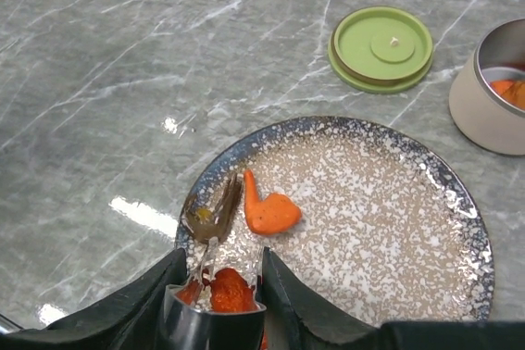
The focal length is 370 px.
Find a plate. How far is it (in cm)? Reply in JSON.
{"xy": [390, 242], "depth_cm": 32.7}
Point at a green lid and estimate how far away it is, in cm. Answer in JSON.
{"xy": [380, 50], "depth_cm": 39.9}
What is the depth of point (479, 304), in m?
0.29
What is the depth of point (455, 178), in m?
0.33
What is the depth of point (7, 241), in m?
0.37
